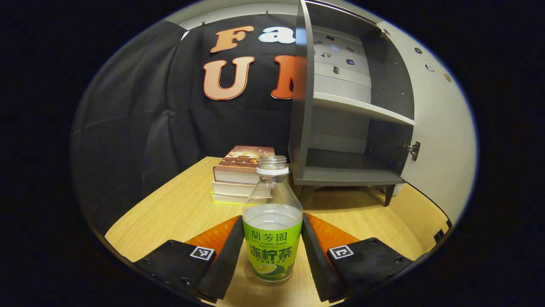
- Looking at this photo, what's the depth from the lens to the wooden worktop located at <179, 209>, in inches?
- Approximately 12.5 inches.
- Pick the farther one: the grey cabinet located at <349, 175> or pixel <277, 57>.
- I think pixel <277, 57>.
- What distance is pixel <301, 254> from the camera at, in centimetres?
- Looks like 21.5 centimetres.
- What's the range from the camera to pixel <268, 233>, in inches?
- The depth is 3.9 inches.
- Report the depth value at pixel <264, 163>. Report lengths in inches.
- It's roughly 4.9 inches from the lens.
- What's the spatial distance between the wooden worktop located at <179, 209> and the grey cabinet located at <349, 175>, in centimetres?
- That's roughly 52.0 centimetres.
